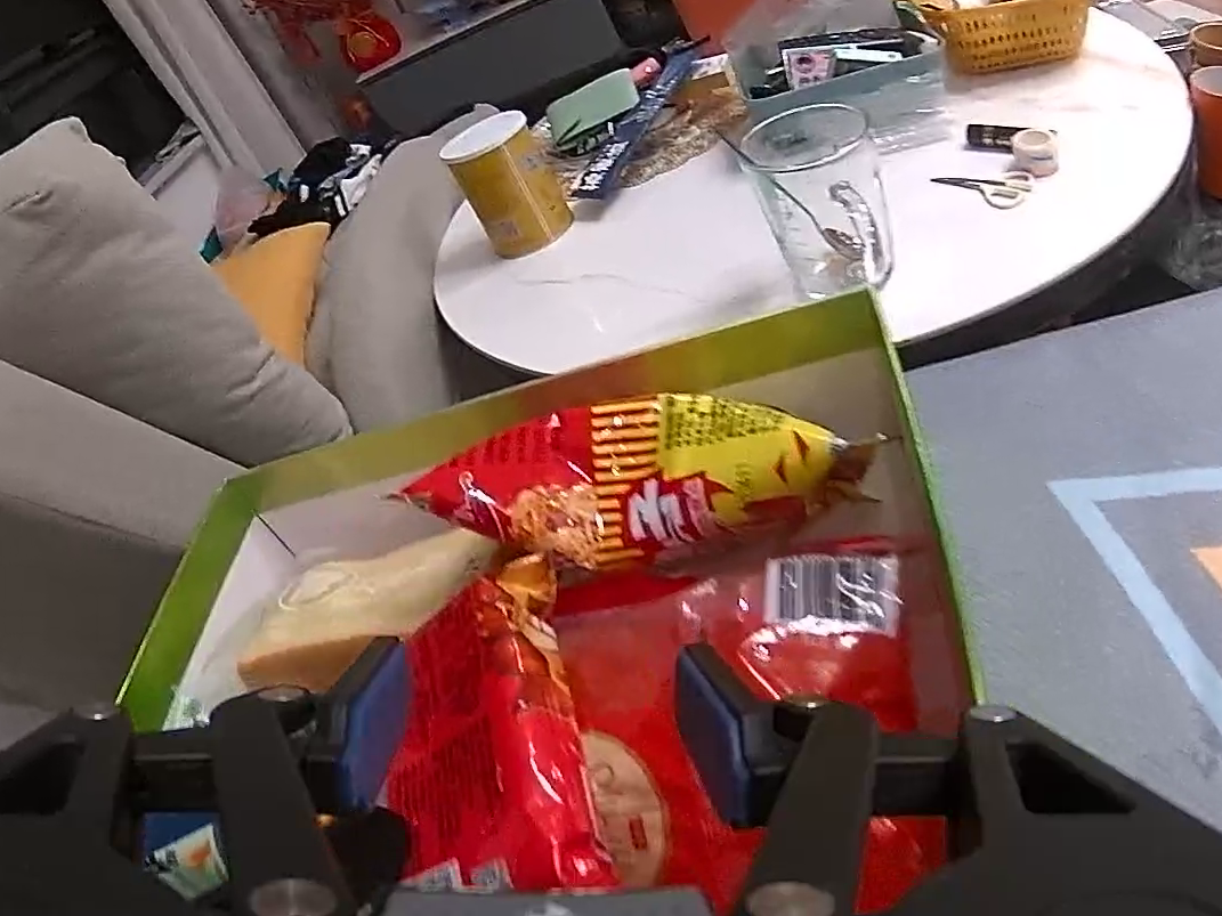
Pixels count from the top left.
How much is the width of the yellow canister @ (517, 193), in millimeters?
I'd put it at 78 mm.
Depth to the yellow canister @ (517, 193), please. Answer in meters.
0.740 m from the camera.
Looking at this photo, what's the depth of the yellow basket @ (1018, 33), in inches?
23.6 in from the camera.
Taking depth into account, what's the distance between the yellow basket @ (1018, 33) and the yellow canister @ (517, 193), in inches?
My estimate is 19.2 in.
